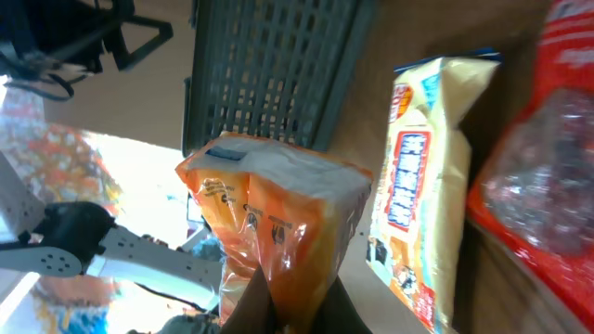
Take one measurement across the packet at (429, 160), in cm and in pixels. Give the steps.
True size ≈ 19.1 cm
Opposite edges: (404, 302), (448, 58)
Size in the image = √((448 - 404)² + (302 - 58)²) = 248 px
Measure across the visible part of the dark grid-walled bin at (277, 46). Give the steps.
True size ≈ 27.8 cm
Opposite edges: (192, 77), (348, 77)
Size in the image = 348 - 192 = 156 px
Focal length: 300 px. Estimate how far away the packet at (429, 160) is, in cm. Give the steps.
Distance = focal length × true size / size in the image = 300 × 19.1 / 248 = 23.1 cm
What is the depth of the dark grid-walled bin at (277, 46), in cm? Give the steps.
Distance = focal length × true size / size in the image = 300 × 27.8 / 156 = 53.5 cm
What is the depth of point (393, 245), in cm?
26.4
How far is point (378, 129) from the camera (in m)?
0.410
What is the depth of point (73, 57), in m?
0.268
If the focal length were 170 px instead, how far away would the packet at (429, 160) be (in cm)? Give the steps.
Distance = focal length × true size / size in the image = 170 × 19.1 / 248 = 13.1 cm
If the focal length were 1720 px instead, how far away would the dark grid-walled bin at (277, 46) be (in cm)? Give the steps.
Distance = focal length × true size / size in the image = 1720 × 27.8 / 156 = 306.5 cm
